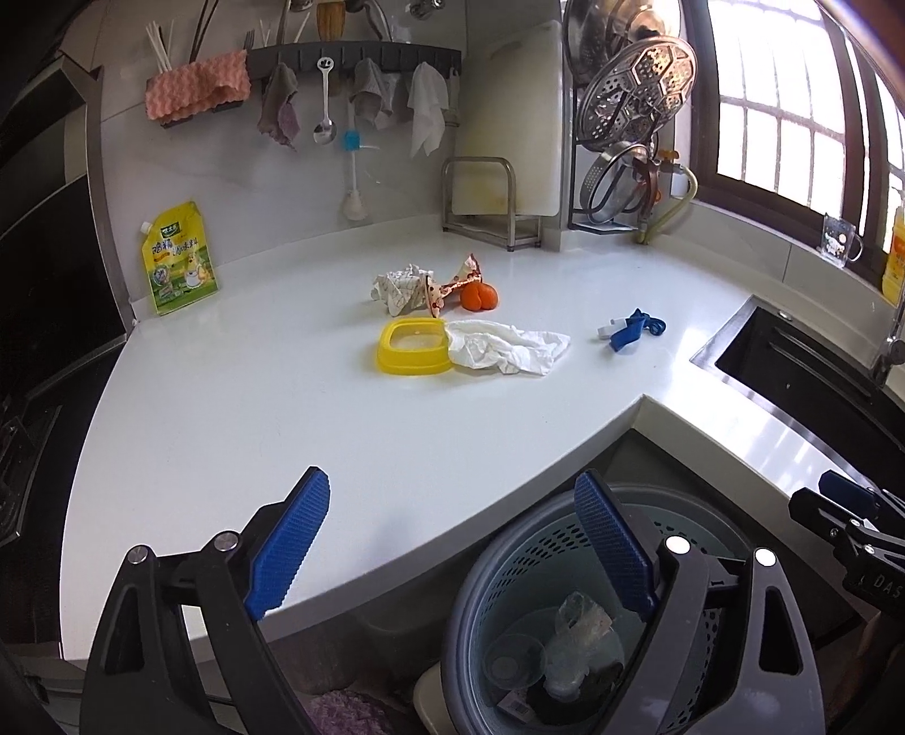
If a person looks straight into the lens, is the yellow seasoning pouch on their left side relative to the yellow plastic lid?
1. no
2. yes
1. no
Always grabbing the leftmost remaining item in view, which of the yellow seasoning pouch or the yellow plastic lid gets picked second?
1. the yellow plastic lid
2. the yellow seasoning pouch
1. the yellow plastic lid
